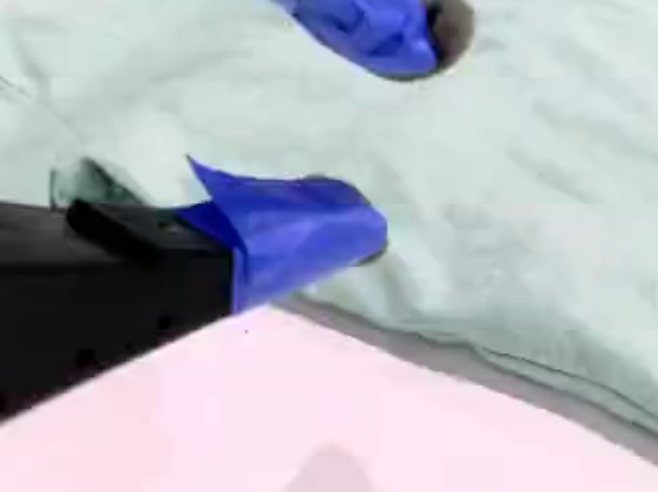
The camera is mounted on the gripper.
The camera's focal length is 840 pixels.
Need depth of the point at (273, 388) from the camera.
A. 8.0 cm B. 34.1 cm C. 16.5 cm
C
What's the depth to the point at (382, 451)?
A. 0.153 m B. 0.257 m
A
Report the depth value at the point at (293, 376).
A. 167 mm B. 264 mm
A
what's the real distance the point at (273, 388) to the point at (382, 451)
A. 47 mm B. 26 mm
B
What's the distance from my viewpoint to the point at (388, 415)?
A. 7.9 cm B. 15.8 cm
B
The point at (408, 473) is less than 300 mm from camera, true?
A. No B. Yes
B
